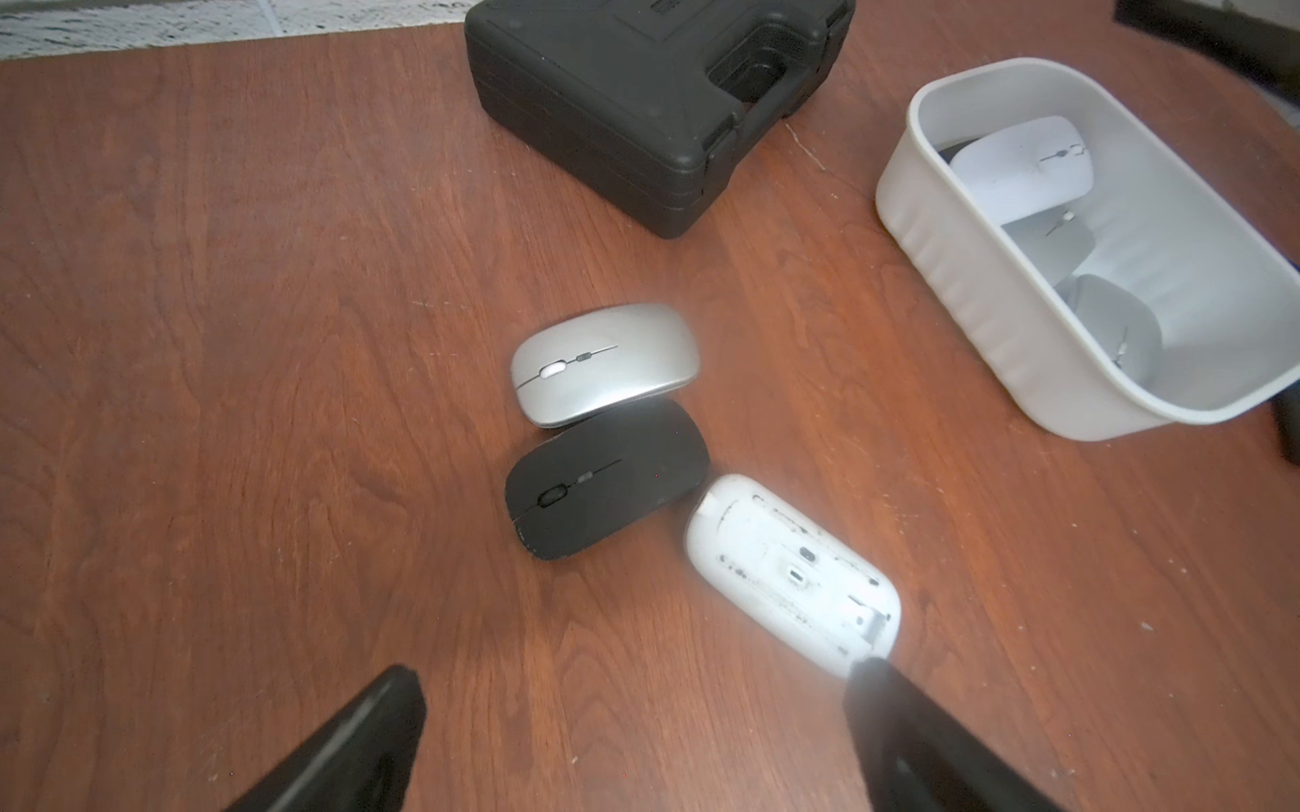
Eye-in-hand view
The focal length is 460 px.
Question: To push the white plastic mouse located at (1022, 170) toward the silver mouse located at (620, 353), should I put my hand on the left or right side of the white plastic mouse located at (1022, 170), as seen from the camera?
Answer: right

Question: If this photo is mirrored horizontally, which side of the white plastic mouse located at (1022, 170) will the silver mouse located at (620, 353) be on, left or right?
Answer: right

